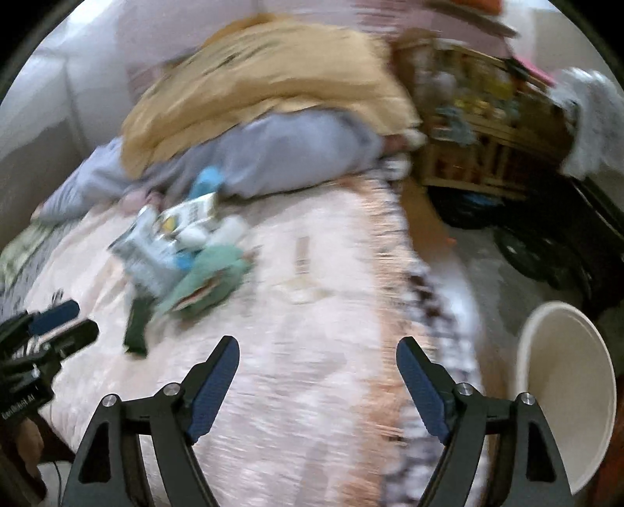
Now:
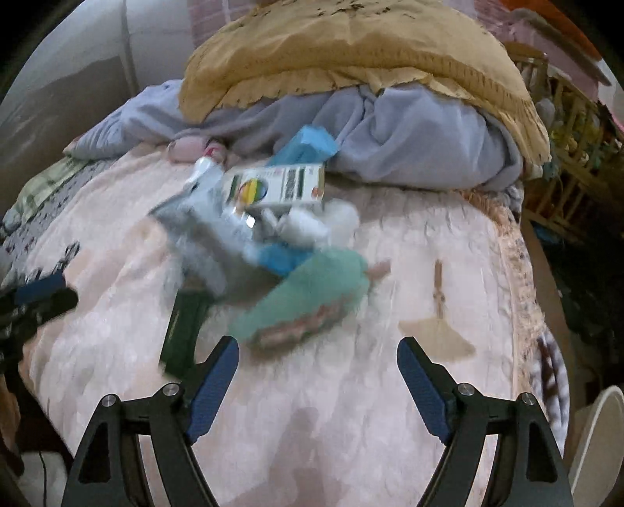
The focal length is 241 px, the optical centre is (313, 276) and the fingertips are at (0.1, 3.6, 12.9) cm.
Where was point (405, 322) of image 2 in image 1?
[276, 284]
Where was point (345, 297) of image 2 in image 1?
[221, 273]
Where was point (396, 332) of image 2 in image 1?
[270, 292]
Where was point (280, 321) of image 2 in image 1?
[182, 297]
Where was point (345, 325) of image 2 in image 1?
[234, 295]
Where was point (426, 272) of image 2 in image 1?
[292, 247]
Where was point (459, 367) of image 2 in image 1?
[318, 307]
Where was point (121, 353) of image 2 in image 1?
[101, 352]
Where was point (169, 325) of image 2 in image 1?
[128, 322]
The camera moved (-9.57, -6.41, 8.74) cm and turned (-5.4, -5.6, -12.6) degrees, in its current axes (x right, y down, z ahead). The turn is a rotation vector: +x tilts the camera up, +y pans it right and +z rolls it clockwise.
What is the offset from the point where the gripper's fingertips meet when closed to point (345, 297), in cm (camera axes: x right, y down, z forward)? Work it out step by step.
In image 1: (221, 273)
Lens distortion: too large to triangulate
Estimated depth ≈ 17.1 cm
Right of the camera = (x - centre x) * depth / focal length = (345 - 313) * 17.1 / 241 = 2.3 cm
Down from the camera = (y - centre y) * depth / focal length = (297 - 276) * 17.1 / 241 = 1.5 cm
Offset = (right, down, depth) - fingertips = (2.3, 1.5, 17.1) - (0.1, 3.6, 12.9) = (2.2, -2.1, 4.2) cm
Between the fingers? no
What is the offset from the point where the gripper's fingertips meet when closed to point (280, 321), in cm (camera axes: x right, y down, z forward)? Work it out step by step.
In image 1: (182, 297)
Lens distortion: noticeable, but triangulation still works here
Without the rotation = (182, 297) rotated by (5.4, 5.6, 12.6) degrees = (212, 249)
Shift in y = 249 - 321 = -72 px
Pixels from centre = 249 - 276 = -27 px
Depth = (focal length * move down - pixels from centre * move ahead) / shift = (241 * (-6.41) - (-27) * 8.74) / (-72) = (-1544.81 - (-235.98)) / (-72) = -1308.83 / (-72) = 18.2 cm
Right of the camera = (x - centre x) * depth / focal length = (280 - 313) * 18.2 / 241 = -2.5 cm
Down from the camera = (y - centre y) * depth / focal length = (321 - 276) * 18.2 / 241 = 3.4 cm
Offset = (right, down, depth) - fingertips = (-2.5, 3.4, 18.2) - (0.1, 3.6, 12.9) = (-2.6, -0.2, 5.3) cm
Between the fingers? no
